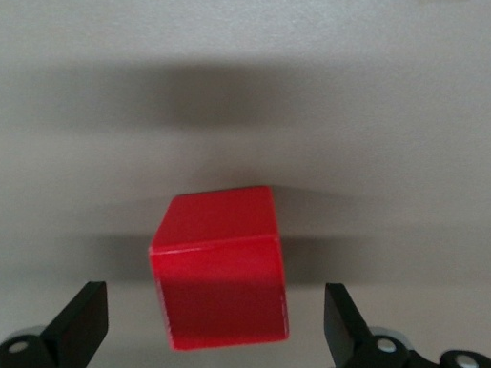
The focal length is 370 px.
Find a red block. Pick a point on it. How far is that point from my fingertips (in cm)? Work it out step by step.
Where the fingertips would meet: pixel (217, 291), depth ≈ 16.4 cm
Red block: pixel (214, 253), depth ≈ 13.6 cm
Ahead = object depth - fingertip depth = 13.6 - 16.4 = -2.8 cm
Right of the fingertips ≈ 0.1 cm
Down from the fingertips ≈ -2.5 cm
Distance = √(ahead² + right² + down²) = √((-2.8)² + 0.1² + (-2.5)²) = 3.8 cm
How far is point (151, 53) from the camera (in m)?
0.162
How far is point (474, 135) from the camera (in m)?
0.173
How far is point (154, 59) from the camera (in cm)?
16.3
